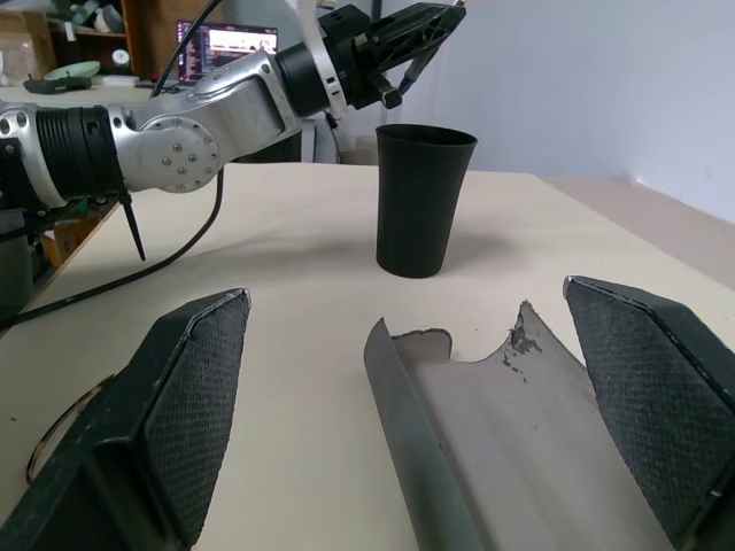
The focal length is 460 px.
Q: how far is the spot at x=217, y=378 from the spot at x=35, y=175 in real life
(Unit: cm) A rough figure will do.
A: Roughly 28 cm.
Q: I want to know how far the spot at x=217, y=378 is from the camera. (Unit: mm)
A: It's roughly 80 mm from the lens.
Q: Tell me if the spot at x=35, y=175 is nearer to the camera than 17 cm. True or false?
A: false
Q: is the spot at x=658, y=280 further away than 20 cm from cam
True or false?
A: true
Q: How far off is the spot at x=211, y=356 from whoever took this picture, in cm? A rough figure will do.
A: It's 8 cm away.
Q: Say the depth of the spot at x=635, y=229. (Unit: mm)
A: I'd say 570 mm.
